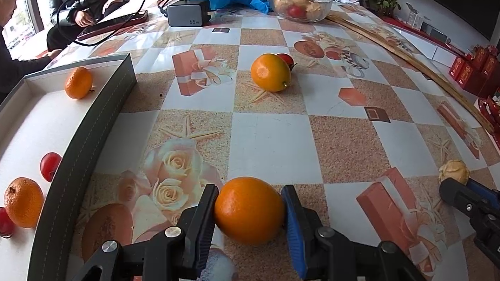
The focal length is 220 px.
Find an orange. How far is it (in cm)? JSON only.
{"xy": [249, 209], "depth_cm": 9.1}
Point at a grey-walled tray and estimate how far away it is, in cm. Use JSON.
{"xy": [89, 130], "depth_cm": 12.7}
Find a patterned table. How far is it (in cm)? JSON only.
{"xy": [272, 140], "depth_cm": 15.9}
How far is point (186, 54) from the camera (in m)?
0.242
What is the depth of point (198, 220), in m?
0.083
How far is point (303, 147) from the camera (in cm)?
15.5
